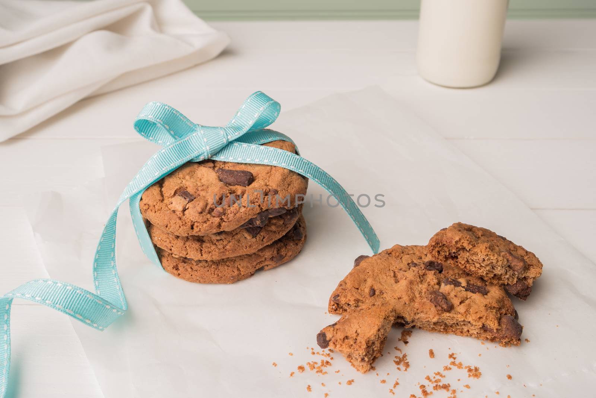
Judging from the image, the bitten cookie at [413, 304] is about 0.081 m long.
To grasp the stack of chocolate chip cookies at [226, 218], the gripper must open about 0.072 m.
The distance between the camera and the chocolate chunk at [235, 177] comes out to 0.420 m.
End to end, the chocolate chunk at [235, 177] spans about 0.017 m.
